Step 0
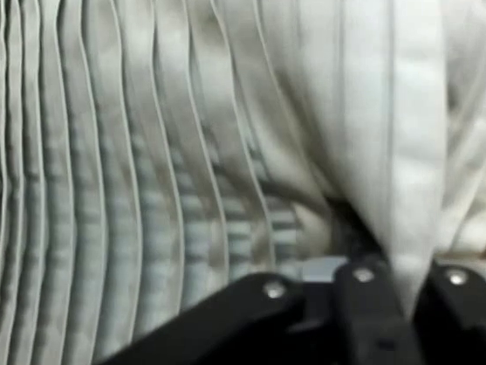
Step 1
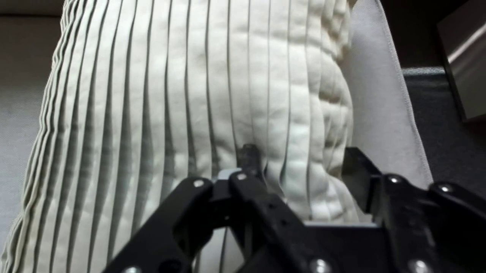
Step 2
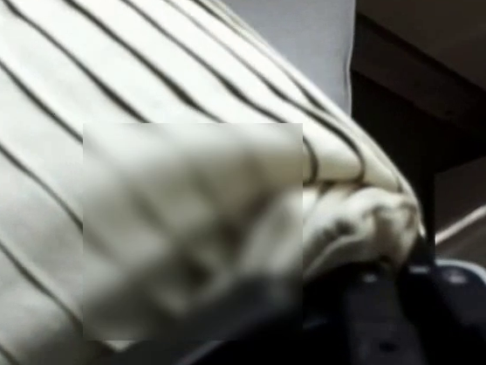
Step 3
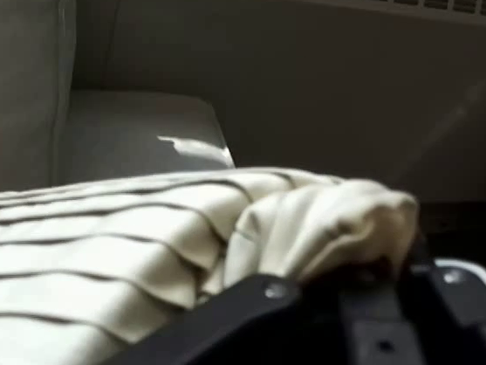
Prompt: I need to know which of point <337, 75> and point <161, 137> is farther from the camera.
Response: point <337, 75>

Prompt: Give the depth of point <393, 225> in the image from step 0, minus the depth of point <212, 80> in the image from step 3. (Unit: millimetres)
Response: -715 mm

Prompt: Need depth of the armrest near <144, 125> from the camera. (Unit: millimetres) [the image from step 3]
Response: about 755 mm

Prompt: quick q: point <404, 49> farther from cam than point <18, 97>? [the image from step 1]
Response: yes

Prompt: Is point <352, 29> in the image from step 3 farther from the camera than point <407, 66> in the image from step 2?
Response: no

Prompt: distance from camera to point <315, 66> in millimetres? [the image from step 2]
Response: about 605 mm

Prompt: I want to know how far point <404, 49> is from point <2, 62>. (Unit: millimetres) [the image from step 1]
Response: about 1177 mm

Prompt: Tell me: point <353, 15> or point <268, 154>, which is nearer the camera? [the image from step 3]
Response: point <353, 15>

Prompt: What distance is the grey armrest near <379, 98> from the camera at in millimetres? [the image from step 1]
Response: about 345 mm

